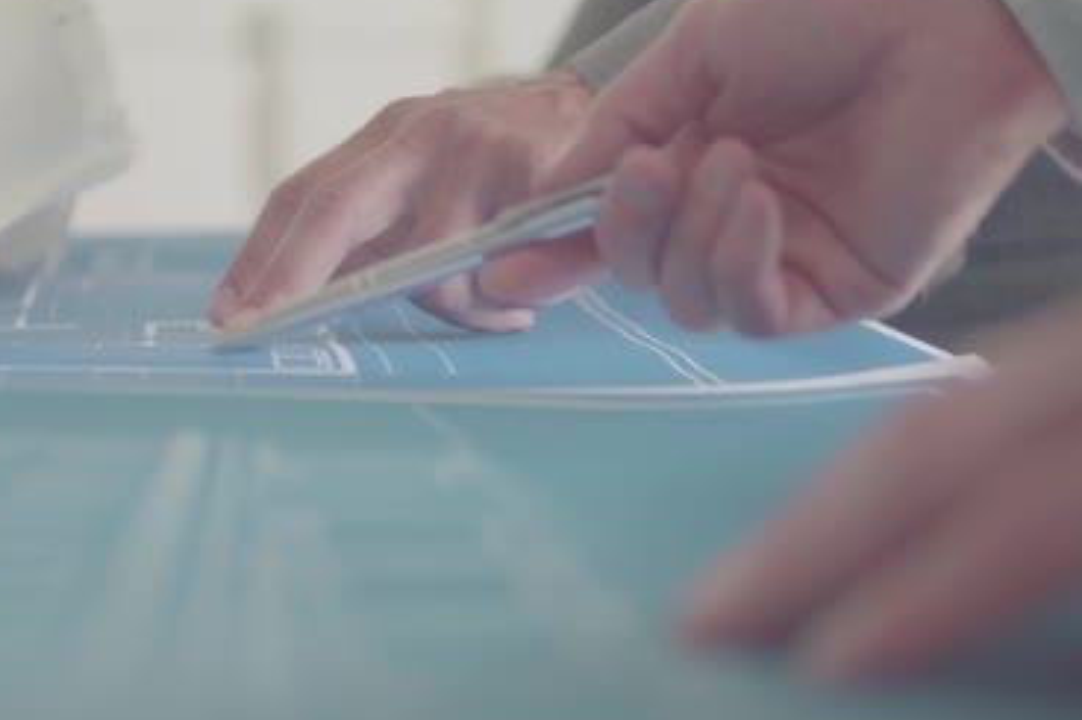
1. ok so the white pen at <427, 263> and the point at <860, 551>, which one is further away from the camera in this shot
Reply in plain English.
Comparing the point at <860, 551> and the white pen at <427, 263>, the more distant object is the white pen at <427, 263>.
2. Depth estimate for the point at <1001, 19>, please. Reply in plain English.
Looking through the camera, the point at <1001, 19> is about 53.9 centimeters away.
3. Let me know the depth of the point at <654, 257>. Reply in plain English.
Measured from the camera, the point at <654, 257> is 60.8 centimeters away.
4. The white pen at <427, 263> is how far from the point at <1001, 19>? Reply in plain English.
Measured point to point, the point at <1001, 19> and the white pen at <427, 263> are 16.9 centimeters apart.
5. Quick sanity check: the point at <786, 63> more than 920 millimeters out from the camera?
Nope
